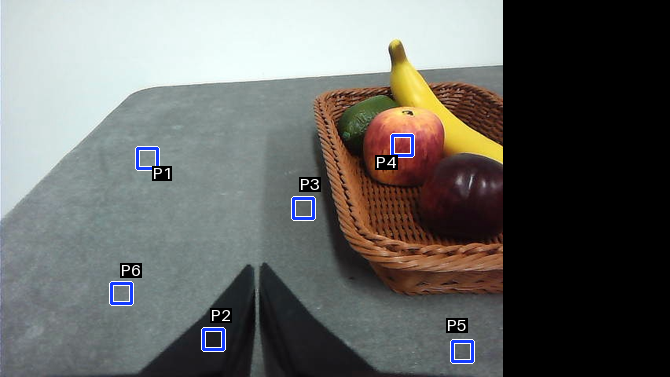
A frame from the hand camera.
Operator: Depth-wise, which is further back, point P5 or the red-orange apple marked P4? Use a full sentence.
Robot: In this photo, of point P5 and the red-orange apple marked P4, the more distant one is the red-orange apple marked P4.
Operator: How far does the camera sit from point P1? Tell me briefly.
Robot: The scene depth at point P1 is 17.7 in.
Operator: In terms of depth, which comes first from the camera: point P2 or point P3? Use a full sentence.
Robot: Of point P2 and point P3, nearest the camera position is point P2.
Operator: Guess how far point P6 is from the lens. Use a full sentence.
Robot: The distance between the lens and point P6 is 10.6 in.
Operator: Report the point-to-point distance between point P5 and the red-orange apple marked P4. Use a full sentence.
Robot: The segment joining point P5 and the red-orange apple marked P4 has a length of 6.5 in.
